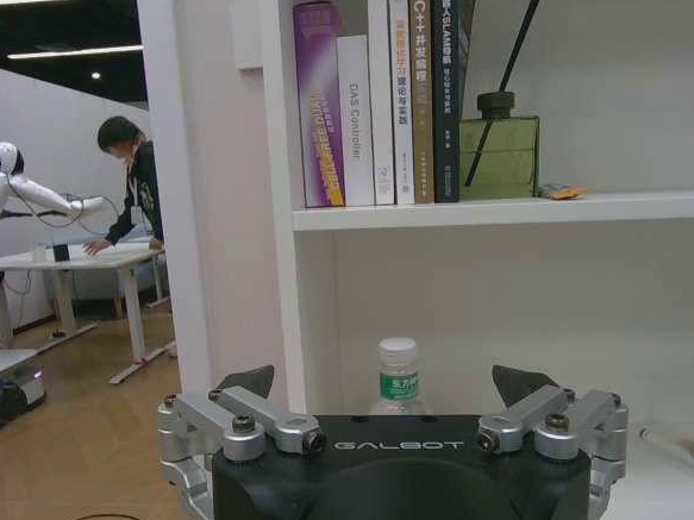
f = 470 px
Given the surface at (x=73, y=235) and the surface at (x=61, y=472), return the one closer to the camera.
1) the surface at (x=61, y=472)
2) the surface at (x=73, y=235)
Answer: 1)
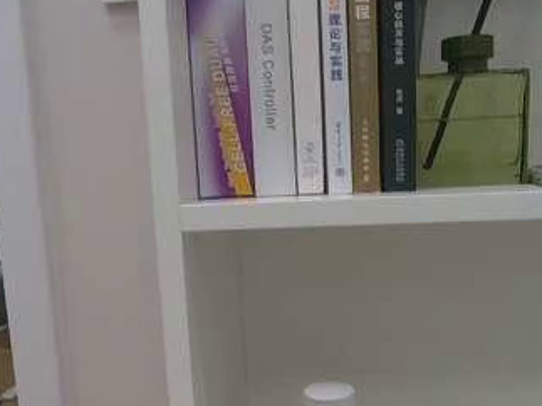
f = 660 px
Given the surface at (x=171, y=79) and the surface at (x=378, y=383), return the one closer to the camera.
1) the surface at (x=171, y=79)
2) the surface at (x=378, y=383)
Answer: 1)
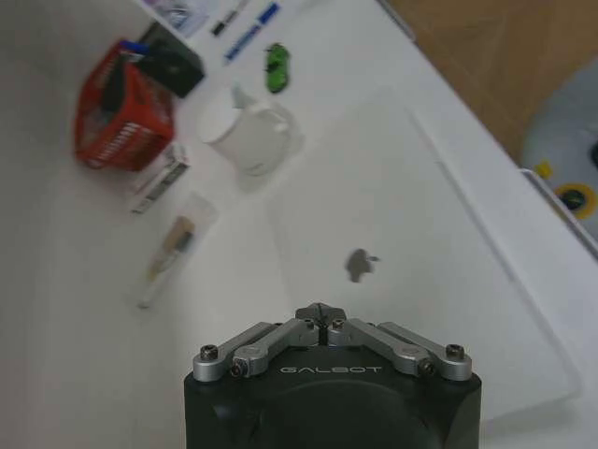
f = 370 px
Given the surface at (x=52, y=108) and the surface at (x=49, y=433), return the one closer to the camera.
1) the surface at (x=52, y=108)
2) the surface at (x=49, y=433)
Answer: 2)
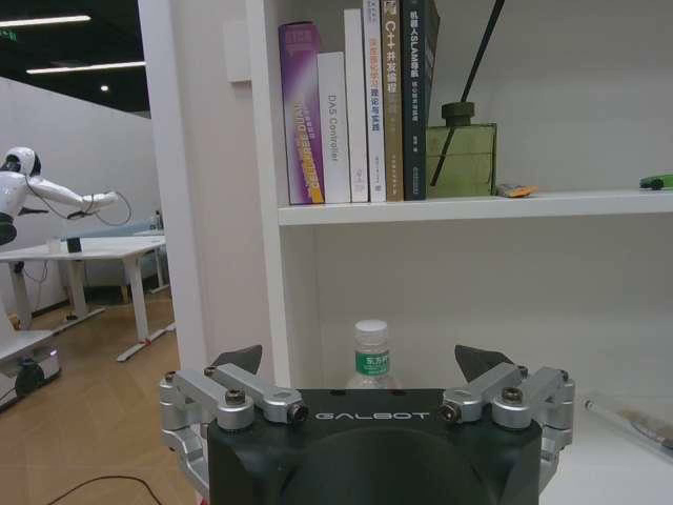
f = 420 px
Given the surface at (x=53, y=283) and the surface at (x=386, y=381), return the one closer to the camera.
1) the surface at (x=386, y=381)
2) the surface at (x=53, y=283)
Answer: 1)
